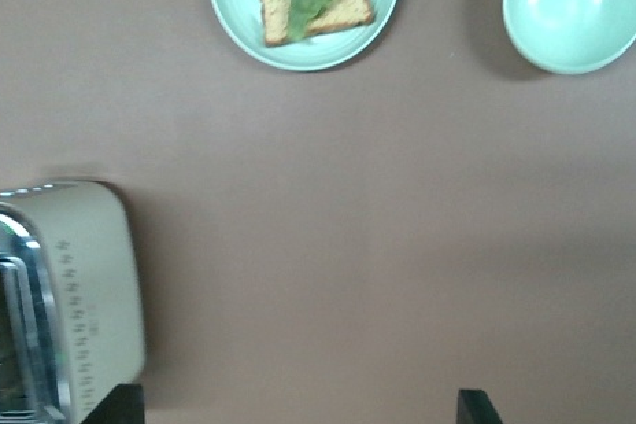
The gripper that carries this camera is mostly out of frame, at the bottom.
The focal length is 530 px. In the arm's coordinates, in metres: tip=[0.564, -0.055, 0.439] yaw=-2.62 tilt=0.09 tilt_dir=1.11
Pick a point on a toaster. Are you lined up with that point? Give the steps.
Toaster: pixel (36, 260)
Spot straight below the gripper: (355, 217)
Gap right in the picture ~ -0.266 m
Gap up in the picture ~ -0.010 m
Picture right, in the arm's axes = (cos(yaw), sin(yaw)) = (cos(-2.62), sin(-2.62)) = (-0.867, -0.498)
Picture up, in the arm's axes = (-sin(yaw), cos(yaw)) = (0.498, -0.867)
Move = gap right * picture right + gap up * picture up = -0.266 * (-0.867, -0.498) + (-0.010) * (0.498, -0.867) = (0.226, 0.141) m
Goal = tip + move = (0.564, -0.055) + (0.226, 0.141) = (0.790, 0.086) m
Distance to move = sqrt(0.226**2 + 0.141**2) = 0.266 m
Lined up (within 0.02 m)? 0.266 >= 0.02, so no
